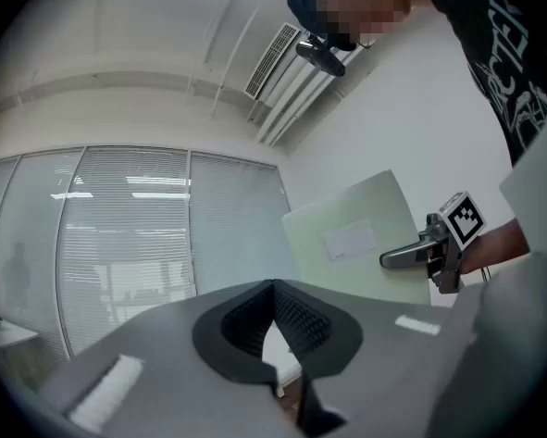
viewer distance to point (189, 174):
3.6 ft
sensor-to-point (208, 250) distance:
3.3 ft
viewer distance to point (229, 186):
4.3 ft
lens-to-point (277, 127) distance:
5.3 ft
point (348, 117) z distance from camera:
4.1 ft
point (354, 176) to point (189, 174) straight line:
5.1 ft
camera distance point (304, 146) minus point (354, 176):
1.8 ft
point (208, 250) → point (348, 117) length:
6.5 ft
